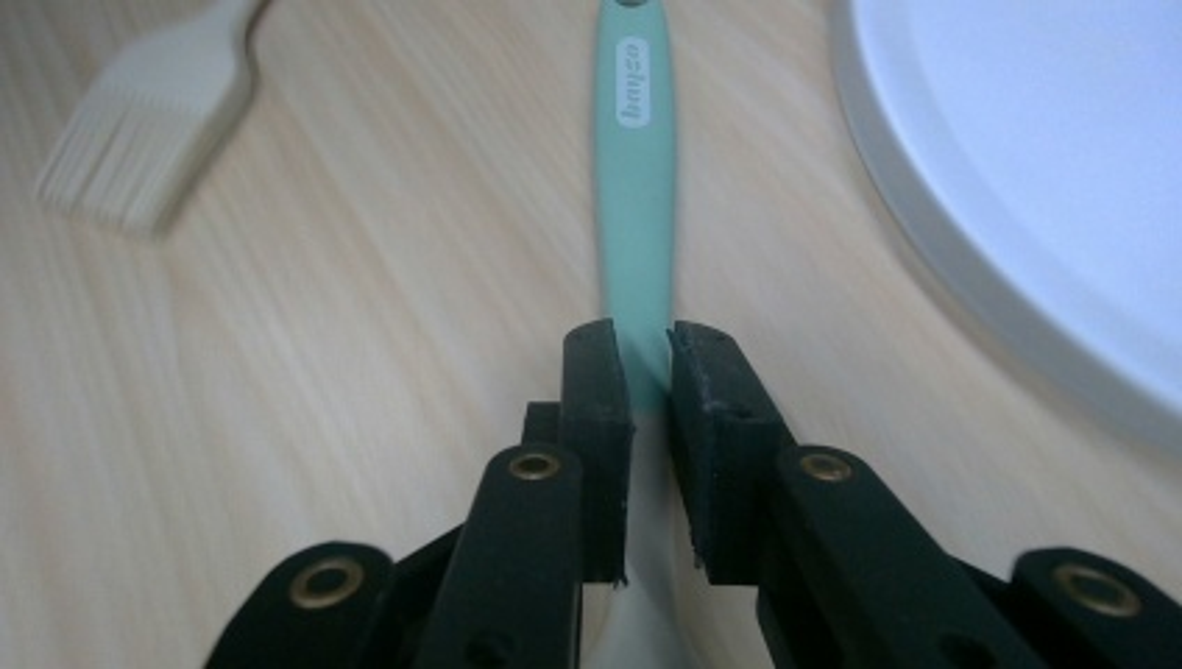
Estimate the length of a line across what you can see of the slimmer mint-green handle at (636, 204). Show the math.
True span ≈ 1.5 cm
Edges: (597, 204), (673, 204)
Apparent span = 673 - 597 = 76 px
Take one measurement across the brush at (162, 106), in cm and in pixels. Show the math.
True span ≈ 3.2 cm
Edges: (107, 68), (217, 145)
Apparent span = √((217 - 107)² + (145 - 68)²) = 134 px
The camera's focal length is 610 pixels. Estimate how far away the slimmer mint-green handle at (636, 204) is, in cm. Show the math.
Depth = focal length × true span / apparent span = 610 × 1.5 / 76 = 12.0 cm
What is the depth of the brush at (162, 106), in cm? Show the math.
Depth = focal length × true span / apparent span = 610 × 3.2 / 134 = 14.6 cm
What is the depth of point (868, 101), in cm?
12.4
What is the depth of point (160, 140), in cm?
13.2
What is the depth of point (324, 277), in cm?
12.6
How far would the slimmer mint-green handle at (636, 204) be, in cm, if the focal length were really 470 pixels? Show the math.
Depth = focal length × true span / apparent span = 470 × 1.5 / 76 = 9.3 cm
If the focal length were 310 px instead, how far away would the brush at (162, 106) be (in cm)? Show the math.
Depth = focal length × true span / apparent span = 310 × 3.2 / 134 = 7.4 cm
